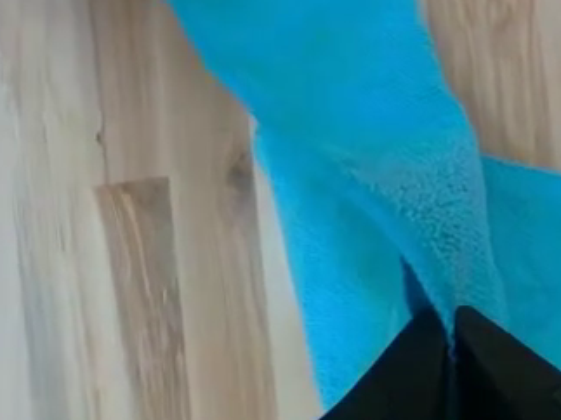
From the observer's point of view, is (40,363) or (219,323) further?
(40,363)

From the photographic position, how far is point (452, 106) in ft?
0.74

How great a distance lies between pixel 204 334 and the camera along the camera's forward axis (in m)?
0.27

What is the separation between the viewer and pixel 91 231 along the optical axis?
0.971 feet

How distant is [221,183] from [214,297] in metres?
0.05

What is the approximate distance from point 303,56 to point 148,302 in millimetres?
136

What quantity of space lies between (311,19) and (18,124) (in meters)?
0.16

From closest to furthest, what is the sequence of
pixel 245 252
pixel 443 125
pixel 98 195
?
pixel 443 125, pixel 245 252, pixel 98 195

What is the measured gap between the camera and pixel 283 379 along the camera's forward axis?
0.841ft

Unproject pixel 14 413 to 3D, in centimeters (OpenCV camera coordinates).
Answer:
(-13.2, 10.4, 30.8)

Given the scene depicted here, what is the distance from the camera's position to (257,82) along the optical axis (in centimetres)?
26.0

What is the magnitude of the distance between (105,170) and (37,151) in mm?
40

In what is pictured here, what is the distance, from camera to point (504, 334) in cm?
8.5

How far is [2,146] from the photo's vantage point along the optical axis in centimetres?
31.7

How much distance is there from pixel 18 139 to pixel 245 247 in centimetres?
13.4

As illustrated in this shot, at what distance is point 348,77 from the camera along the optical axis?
0.802ft

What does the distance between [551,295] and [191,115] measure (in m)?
0.18

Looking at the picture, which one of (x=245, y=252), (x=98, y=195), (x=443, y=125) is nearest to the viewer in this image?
(x=443, y=125)

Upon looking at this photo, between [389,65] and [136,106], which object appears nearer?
[389,65]

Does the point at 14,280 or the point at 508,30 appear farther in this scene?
the point at 14,280

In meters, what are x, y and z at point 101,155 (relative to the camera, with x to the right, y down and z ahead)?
(-0.084, -0.026, 0.295)

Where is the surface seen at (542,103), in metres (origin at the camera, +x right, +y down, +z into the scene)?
(0.108, -0.045, 0.220)

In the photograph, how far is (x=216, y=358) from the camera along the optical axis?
0.883ft
